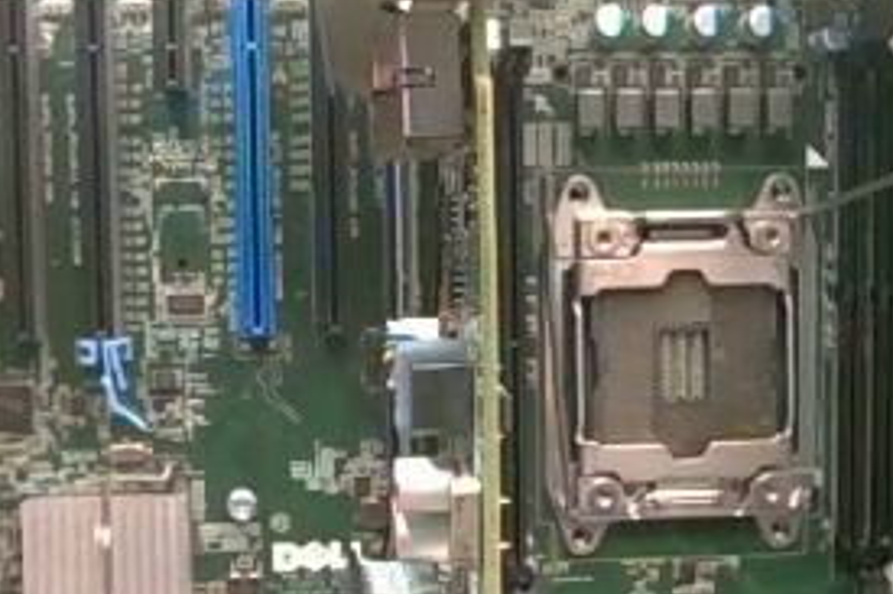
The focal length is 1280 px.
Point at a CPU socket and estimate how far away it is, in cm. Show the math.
Location: (673, 309)
Endpoints: (674, 212), (684, 517)
Span in pixels = sqrt((684 - 674)^2 + (517 - 212)^2) = 305 px
Physical span: about 8.3 cm
Distance from the camera = focal length * physical span / span in pixels = 1280 * 8.3 / 305 = 34.8 cm
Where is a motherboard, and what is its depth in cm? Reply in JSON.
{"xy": [170, 309], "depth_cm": 34.2}
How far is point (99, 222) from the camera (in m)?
0.340
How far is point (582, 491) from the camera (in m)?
0.347
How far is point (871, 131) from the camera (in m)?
0.349
